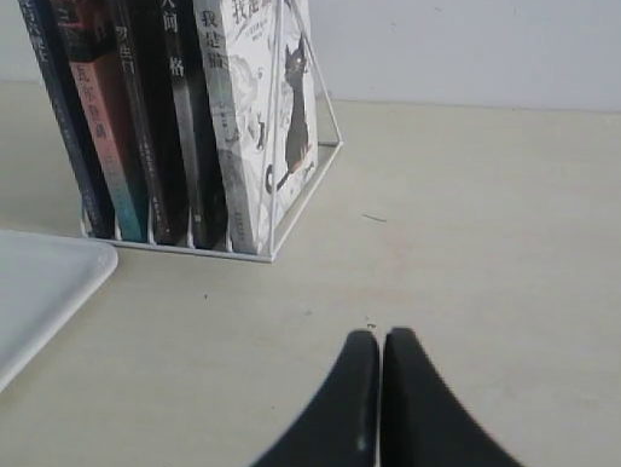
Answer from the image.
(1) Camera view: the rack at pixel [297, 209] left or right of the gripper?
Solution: left
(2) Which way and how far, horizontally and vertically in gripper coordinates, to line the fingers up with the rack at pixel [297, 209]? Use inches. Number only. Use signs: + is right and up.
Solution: (-2.7, -4.0)
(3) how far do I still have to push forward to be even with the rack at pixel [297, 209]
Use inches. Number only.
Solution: 14.8
